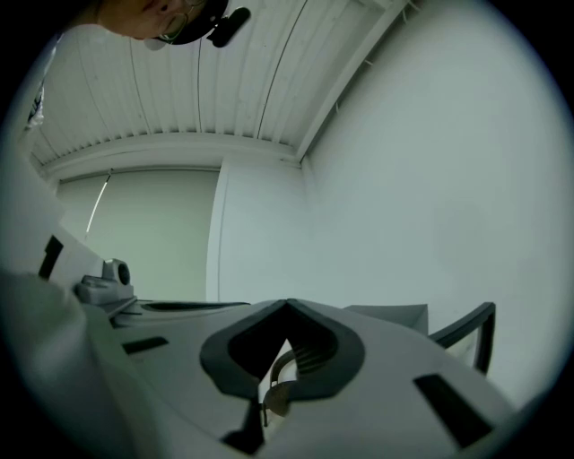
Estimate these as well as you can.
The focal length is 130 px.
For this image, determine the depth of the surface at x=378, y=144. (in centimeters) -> 77.8 cm
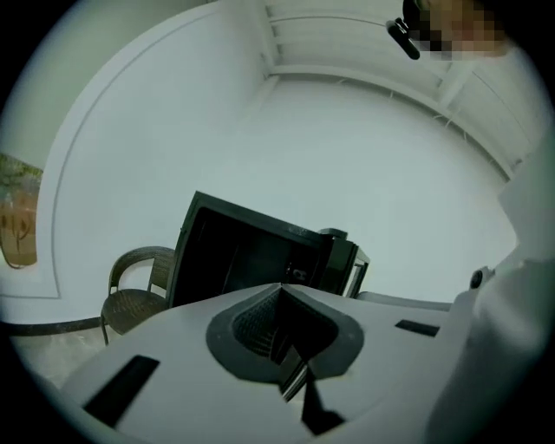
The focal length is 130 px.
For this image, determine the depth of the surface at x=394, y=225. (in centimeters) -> 71.6 cm
